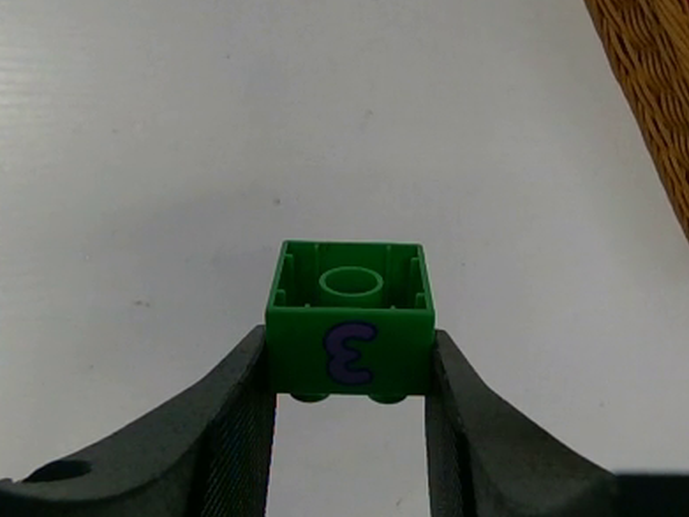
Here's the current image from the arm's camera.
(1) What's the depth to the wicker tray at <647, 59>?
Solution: approx. 368 millimetres
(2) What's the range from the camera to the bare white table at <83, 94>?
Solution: approx. 292 millimetres
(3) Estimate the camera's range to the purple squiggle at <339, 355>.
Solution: approx. 131 millimetres
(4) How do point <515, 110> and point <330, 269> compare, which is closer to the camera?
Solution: point <330, 269>
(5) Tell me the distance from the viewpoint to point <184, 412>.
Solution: approx. 98 millimetres
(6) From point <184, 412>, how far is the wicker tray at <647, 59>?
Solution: approx. 355 millimetres
